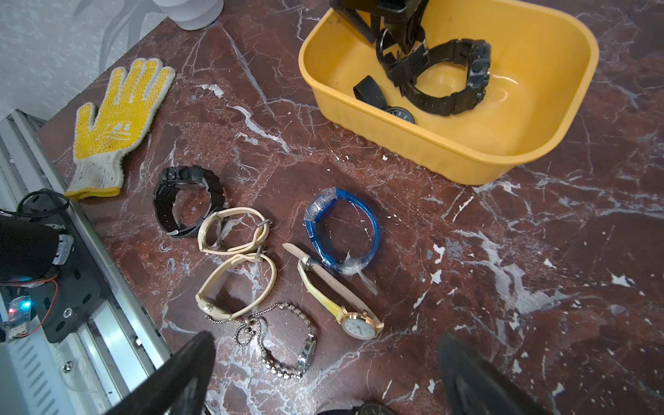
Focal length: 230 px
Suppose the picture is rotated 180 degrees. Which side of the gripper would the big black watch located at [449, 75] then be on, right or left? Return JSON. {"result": "left"}
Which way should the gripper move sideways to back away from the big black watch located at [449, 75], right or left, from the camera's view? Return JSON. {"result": "left"}
